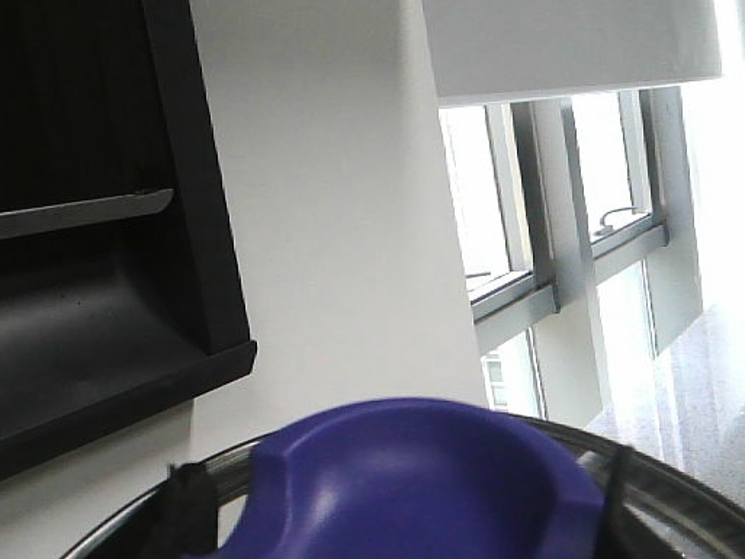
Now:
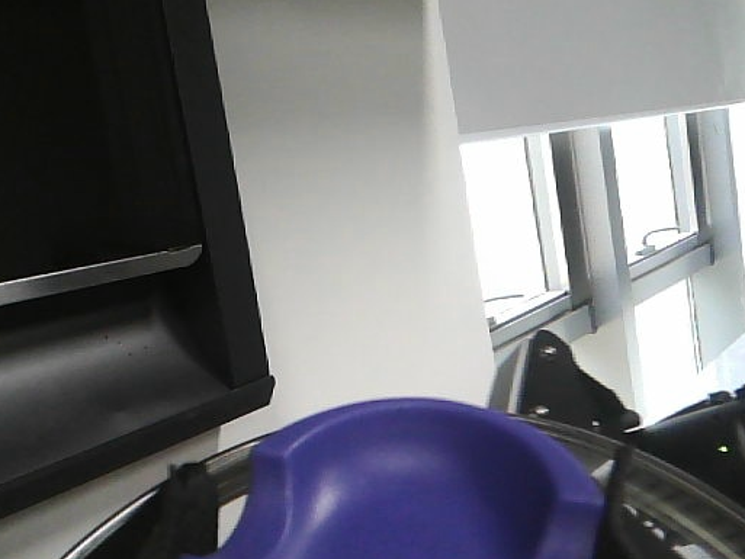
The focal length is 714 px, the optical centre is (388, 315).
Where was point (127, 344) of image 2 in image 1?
[87, 305]
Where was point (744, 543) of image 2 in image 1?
on the gripper
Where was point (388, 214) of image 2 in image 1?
[366, 173]
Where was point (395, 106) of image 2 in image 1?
[372, 57]
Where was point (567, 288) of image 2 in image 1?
[530, 267]
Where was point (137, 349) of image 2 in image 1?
[99, 310]
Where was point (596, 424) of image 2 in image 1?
moved
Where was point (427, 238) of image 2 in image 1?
[407, 201]
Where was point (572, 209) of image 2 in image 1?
[535, 186]
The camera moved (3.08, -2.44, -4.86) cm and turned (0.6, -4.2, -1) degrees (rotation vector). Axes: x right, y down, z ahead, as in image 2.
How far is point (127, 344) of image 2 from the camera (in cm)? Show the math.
Match in image 1: (87, 305)
Lens distortion: small
Corrected for the turn = (87, 305) rotated by (-0.6, 4.2, 1) degrees = (147, 308)
Shift in y = 308 − 344 = -36 px
Pixels from centre = 308 − 315 = -7 px
Depth = (focal length × move down − pixels from centre × move ahead) ÷ shift = (714 × (-2.44) − (-7) × (-4.86)) ÷ (-36) = (-1742.16 − 34.02) ÷ (-36) = -1776.18 ÷ (-36) = 49.3 cm
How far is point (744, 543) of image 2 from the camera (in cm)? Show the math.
Match in image 1: it moves with the camera, so can't triangulate
Depth by eye ≈ 15.4 cm
